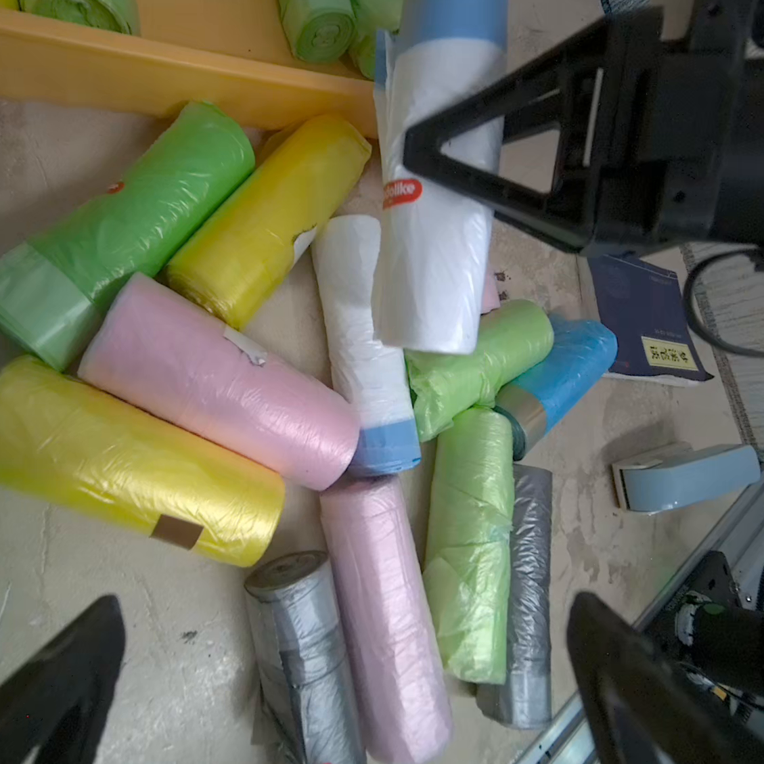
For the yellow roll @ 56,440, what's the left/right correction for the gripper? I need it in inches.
Looks like 4.4 inches left.

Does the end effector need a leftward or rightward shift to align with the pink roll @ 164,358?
Easy: left.

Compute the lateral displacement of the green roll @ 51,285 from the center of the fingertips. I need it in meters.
Approximately 0.122 meters left.

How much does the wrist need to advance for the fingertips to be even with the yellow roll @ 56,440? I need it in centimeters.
Approx. 7.8 centimeters.

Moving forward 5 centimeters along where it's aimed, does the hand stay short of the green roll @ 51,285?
Yep.

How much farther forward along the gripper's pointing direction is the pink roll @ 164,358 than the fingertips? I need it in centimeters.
11.2 centimeters forward.

